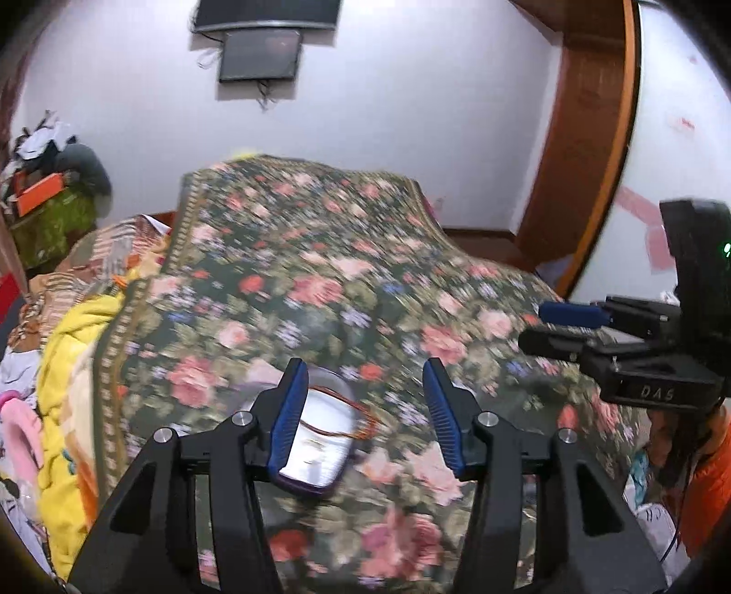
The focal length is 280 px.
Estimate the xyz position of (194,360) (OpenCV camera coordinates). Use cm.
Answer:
(-16.6, 6.3, 22.9)

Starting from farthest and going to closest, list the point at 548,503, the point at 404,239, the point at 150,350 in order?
the point at 404,239 > the point at 150,350 > the point at 548,503

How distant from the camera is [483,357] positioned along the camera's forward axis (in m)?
0.280

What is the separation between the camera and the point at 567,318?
17.3 cm

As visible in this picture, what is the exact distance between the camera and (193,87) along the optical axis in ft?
2.994

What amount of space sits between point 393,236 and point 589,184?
167.4cm

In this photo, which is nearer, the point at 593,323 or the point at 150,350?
the point at 593,323

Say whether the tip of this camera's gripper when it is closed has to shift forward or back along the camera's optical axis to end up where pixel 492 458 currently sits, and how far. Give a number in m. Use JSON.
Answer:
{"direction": "back", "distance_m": 0.077}

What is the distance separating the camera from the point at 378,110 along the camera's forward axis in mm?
1336

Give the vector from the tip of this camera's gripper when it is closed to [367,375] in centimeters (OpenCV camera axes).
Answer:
(0.1, 4.4, 13.7)

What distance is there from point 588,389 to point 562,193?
6.642 ft

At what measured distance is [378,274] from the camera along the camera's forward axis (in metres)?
0.368

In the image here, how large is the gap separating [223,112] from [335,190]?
0.952 metres

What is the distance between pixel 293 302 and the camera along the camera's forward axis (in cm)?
29.7

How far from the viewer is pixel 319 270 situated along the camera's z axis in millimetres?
353

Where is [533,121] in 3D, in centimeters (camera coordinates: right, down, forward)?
(132.2, -136.8, 161.5)

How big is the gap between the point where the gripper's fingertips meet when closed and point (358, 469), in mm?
116

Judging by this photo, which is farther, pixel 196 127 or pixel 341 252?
pixel 196 127

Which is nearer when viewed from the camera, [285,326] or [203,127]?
[285,326]

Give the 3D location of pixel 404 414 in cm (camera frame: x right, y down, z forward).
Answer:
(3.4, 10.8, 23.6)

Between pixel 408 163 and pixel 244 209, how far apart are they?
1.299m

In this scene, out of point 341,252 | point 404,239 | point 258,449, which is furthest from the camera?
point 404,239

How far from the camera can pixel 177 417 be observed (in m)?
0.184

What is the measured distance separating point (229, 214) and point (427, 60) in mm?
1491

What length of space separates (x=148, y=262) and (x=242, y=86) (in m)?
1.144

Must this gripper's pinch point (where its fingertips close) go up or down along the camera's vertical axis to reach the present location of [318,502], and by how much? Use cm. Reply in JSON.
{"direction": "down", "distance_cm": 11.4}

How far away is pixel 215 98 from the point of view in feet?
3.294
